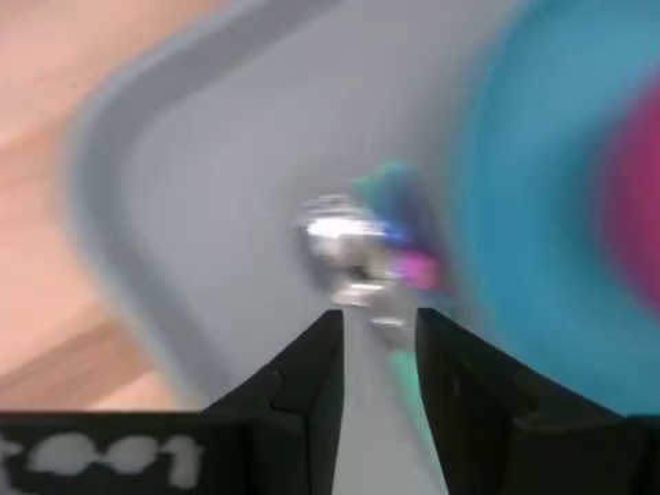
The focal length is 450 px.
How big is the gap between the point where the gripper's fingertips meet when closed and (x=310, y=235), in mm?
119

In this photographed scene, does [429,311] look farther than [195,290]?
No

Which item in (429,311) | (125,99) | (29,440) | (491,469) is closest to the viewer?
(29,440)

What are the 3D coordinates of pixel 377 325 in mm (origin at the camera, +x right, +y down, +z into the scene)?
(24, 39, 222)

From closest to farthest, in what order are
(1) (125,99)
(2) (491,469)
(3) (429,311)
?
(2) (491,469)
(3) (429,311)
(1) (125,99)

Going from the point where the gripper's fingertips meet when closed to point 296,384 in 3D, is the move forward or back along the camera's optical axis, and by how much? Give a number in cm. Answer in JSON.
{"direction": "back", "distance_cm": 4.1}

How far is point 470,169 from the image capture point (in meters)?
0.221

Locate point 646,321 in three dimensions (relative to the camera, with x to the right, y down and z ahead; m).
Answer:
(0.164, 0.038, 0.223)

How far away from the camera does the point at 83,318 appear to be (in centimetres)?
21.7

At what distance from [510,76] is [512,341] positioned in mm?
133

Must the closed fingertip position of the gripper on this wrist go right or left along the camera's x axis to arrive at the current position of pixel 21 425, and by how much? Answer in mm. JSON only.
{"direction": "left", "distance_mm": 38}

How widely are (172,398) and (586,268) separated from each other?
21.6 cm

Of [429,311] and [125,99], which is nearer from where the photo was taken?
[429,311]

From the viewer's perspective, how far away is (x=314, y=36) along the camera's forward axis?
22.6 cm

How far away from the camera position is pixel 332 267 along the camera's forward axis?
0.731ft

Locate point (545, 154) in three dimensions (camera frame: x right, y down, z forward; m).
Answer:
(0.110, -0.047, 0.223)

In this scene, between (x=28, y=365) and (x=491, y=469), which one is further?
(x=28, y=365)

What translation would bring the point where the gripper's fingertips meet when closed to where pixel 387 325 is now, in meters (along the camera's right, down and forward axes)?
(0.015, 0.019, 0.113)

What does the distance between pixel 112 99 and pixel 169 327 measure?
0.111m

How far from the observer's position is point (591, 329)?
221mm

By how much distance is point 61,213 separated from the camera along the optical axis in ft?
0.709

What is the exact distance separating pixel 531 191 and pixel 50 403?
0.258 metres

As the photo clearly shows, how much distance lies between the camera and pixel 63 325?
8.53 inches

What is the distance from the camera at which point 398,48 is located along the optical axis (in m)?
0.229

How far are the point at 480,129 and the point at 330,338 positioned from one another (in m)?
0.170

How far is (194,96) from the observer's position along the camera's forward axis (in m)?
0.221

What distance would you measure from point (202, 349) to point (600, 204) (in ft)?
0.703
